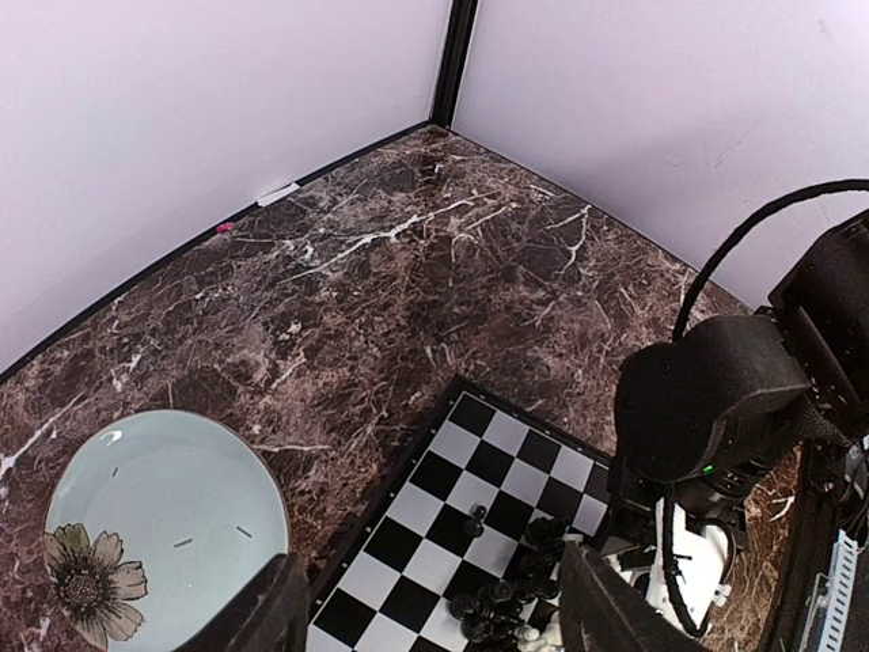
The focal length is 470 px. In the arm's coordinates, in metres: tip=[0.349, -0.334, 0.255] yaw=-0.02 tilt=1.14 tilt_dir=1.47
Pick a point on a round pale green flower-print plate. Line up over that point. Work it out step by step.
Round pale green flower-print plate: pixel (167, 515)
Where the gripper would land: (378, 634)
Offset right in the picture ~ -0.160 m
Offset up in the picture ~ 0.068 m
Picture right, in the arm's axes = (cos(yaw), sin(yaw)) = (cos(-0.02), sin(-0.02)) = (1.000, -0.020)
Picture up, in the arm's axes = (-sin(yaw), cos(yaw)) = (0.020, 1.000)
Move = offset right * picture right + offset up * picture up = -0.160 * (1.000, -0.020) + 0.068 * (0.020, 1.000) = (-0.159, 0.071) m
New position = tip + move = (0.349, -0.334) + (-0.159, 0.071) = (0.190, -0.263) m
Distance to move = sqrt((-0.159)**2 + 0.071**2) = 0.174 m
Already lined up (within 0.02 m)? 0.174 >= 0.02, so no
